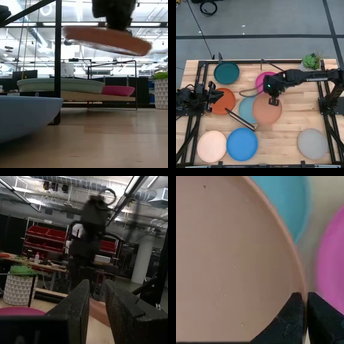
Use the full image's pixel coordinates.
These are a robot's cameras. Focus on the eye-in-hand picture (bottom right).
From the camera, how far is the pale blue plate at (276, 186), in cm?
23 centimetres.
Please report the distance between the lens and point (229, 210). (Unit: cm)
12 centimetres.
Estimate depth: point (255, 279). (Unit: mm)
124 millimetres.
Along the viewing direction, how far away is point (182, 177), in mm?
129 millimetres.
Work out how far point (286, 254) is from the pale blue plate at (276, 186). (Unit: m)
0.14 metres.
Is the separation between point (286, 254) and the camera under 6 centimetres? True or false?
False.
